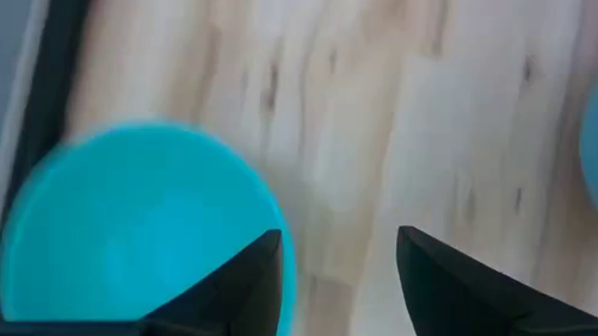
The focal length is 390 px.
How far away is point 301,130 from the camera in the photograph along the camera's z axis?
249 mm

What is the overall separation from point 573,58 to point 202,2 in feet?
0.775

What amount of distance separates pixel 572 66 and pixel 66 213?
0.294 metres

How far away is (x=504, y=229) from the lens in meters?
0.223

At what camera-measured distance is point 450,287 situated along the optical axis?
7.4 centimetres

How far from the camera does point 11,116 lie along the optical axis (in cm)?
27.7

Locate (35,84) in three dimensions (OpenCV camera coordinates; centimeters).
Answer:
(-18.4, -5.9, 27.0)

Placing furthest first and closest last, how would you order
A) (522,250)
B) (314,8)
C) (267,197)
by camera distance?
(314,8) > (522,250) > (267,197)

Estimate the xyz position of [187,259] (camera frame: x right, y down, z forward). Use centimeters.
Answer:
(-7.1, 5.8, 24.5)

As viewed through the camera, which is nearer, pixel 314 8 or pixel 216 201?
pixel 216 201

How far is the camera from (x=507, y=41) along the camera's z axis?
232 mm

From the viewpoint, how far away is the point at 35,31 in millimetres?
280

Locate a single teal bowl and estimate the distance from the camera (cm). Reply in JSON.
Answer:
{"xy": [137, 228], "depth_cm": 23.1}

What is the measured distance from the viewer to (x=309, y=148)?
247 mm

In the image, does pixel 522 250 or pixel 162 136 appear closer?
pixel 162 136

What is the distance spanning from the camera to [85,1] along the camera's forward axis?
0.895 ft

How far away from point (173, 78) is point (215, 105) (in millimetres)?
36

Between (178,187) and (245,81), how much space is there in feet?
0.276
